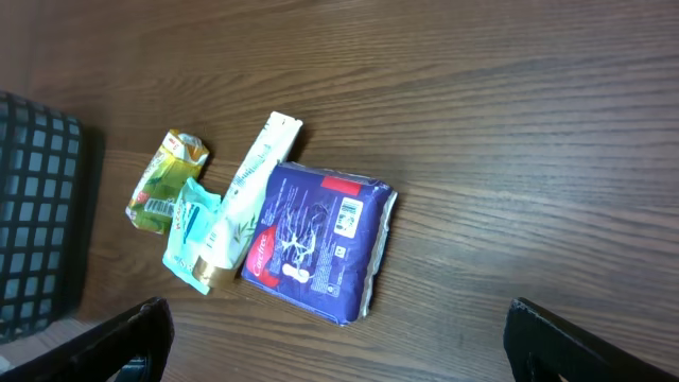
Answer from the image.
Prompt: If this image were shown on a transparent display and viewed from its back, is the purple pack to the left or right of the green packet at column 180, row 157?
Response: left

Prompt: With a dark bar growing down from the image's top, would the purple pack stay uncovered longer than the green packet at column 180, row 157?
Response: yes

Prompt: A hand reaching in from which edge of the photo is less likely to knock the green packet at column 180, row 157, left or right?
Response: right

